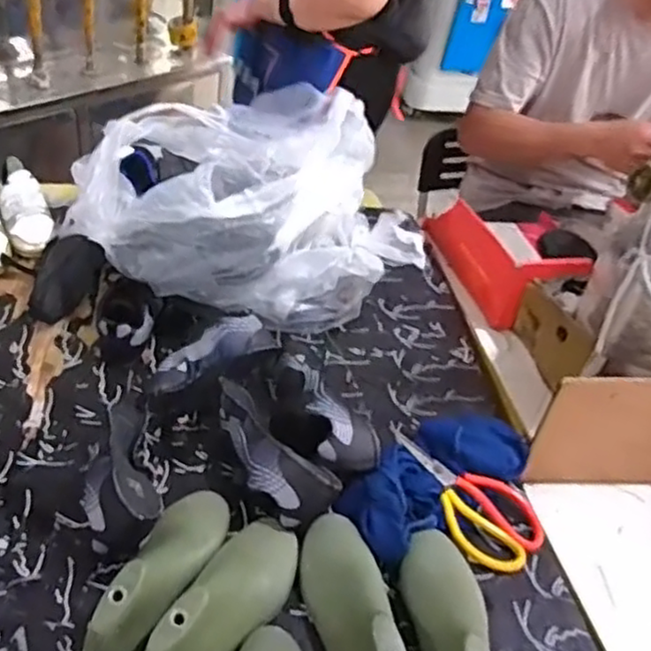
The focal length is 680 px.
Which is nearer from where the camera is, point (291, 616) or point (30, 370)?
point (291, 616)

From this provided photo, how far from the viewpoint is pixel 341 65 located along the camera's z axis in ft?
4.42

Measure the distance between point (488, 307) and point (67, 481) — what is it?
662 mm

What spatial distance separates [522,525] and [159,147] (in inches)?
28.65

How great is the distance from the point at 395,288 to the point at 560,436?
35.8cm

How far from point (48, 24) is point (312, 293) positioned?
4.538ft

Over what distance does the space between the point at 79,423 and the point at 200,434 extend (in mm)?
152

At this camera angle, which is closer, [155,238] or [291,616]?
[291,616]

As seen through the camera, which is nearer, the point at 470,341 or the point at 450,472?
the point at 450,472

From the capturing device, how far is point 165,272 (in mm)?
881

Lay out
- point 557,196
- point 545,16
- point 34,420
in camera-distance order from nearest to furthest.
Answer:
point 34,420, point 545,16, point 557,196

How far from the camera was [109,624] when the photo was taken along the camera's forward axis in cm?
57.8

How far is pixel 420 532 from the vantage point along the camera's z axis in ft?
2.51

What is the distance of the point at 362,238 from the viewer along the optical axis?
1.01 metres

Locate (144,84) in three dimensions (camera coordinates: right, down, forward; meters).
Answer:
(-0.513, -0.683, 1.834)

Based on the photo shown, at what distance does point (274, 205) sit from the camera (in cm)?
89.8

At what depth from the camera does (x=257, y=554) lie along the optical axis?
2.246 feet

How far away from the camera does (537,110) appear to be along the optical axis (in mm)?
1453

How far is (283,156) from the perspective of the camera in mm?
914

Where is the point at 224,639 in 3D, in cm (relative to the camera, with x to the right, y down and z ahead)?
(-9.7, 28.6, 63.1)

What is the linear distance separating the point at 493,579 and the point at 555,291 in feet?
1.43

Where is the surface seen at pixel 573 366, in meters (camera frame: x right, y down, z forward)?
(0.302, 0.049, 0.979)

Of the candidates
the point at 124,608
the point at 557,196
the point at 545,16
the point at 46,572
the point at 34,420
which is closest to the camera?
the point at 124,608
